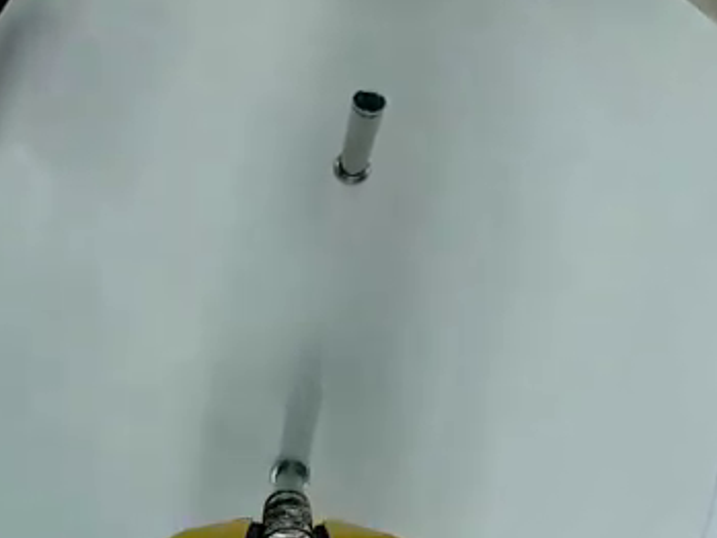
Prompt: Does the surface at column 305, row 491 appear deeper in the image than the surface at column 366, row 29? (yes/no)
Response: No.

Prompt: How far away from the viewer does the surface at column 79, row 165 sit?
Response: 18.7 cm.

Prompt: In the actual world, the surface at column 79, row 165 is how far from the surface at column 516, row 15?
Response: 29.1 cm.

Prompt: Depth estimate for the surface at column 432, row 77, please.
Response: 22.6 cm.

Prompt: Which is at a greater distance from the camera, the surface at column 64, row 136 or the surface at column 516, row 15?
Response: The surface at column 516, row 15.

